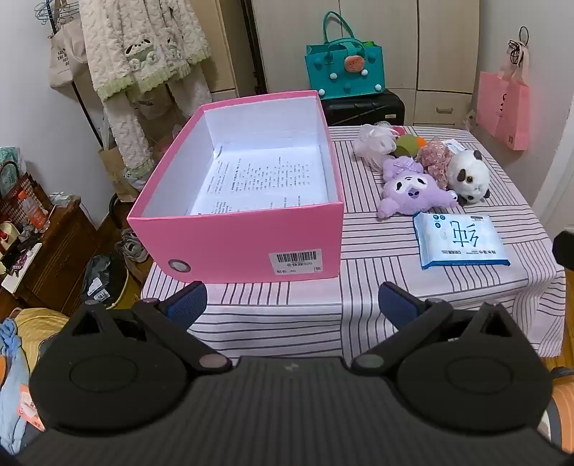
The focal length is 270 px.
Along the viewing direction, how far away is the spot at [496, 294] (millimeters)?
238 mm

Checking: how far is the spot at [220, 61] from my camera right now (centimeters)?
109 cm

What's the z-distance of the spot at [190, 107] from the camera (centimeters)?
114 cm

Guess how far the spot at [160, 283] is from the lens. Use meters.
0.30 m

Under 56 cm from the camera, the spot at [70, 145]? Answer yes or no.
No

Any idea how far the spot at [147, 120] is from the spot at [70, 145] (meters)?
0.47 m

